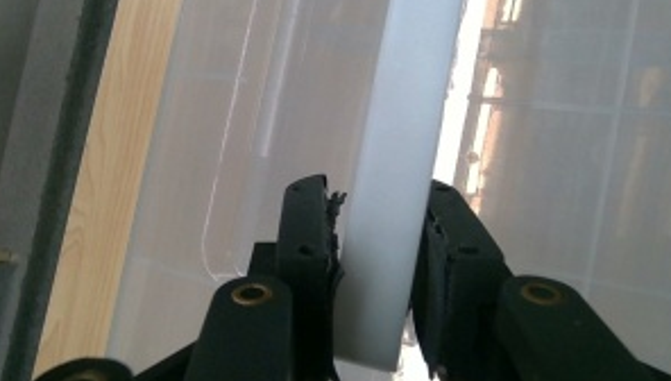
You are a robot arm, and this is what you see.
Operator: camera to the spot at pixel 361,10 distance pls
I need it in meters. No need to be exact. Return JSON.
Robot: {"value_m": 0.33}
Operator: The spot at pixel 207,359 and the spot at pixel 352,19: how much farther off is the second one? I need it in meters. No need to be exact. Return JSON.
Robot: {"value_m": 0.27}
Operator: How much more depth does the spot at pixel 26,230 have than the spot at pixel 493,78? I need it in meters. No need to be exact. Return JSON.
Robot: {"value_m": 1.01}
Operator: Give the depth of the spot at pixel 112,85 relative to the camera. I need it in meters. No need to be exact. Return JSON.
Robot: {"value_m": 0.42}
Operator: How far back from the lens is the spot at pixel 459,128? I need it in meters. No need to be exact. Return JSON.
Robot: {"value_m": 0.30}
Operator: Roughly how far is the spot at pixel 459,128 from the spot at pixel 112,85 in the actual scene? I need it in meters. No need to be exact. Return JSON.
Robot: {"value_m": 0.30}
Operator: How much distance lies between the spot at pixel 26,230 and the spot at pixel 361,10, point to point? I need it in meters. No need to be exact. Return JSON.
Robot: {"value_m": 1.33}
